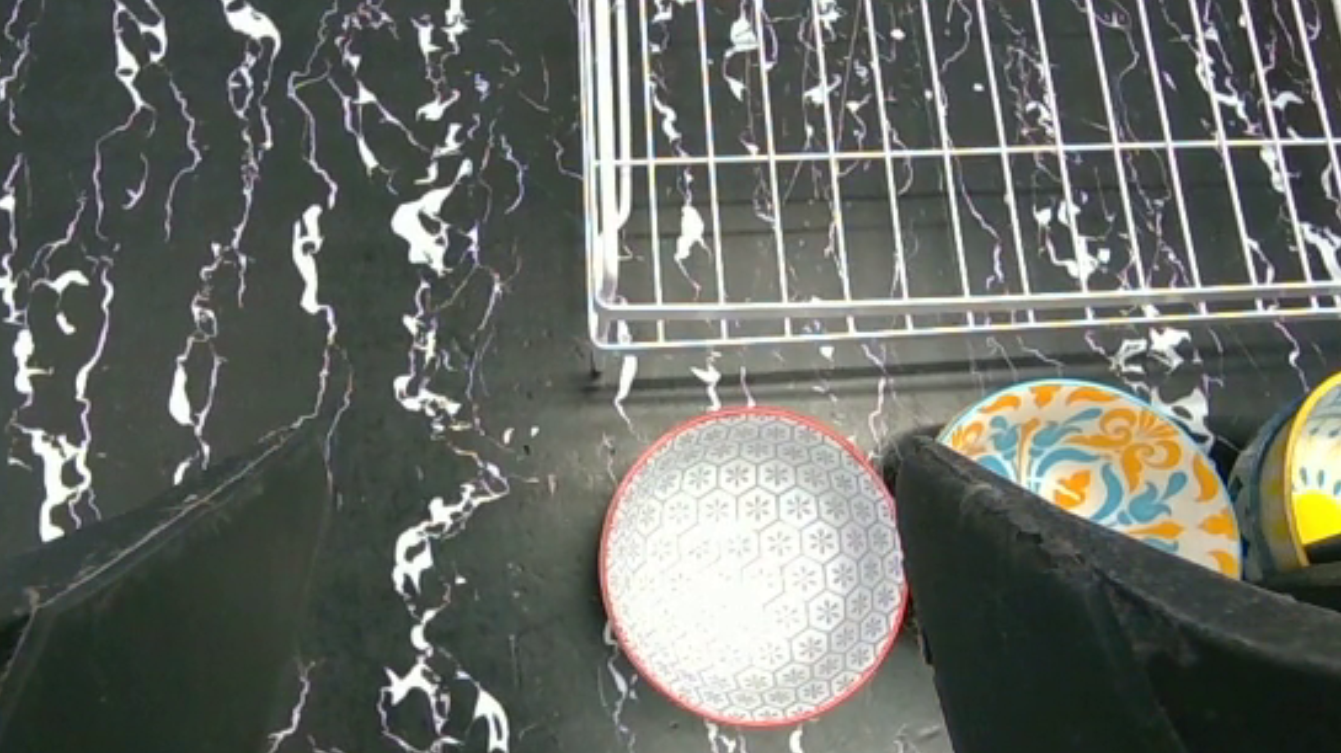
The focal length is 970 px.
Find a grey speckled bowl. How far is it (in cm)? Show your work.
Location: (749, 552)
Endpoints: (752, 409), (752, 724)
Size in the image = 724 - 409 = 315 px
Real size ≈ 11.6 cm
Depth = focal length × real size / size in the image = 970 × 11.6 / 315 = 35.7 cm
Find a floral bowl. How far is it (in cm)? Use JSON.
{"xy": [1083, 446], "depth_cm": 39.8}
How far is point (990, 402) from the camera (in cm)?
37.3
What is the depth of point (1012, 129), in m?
0.48
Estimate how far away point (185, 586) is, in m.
0.10
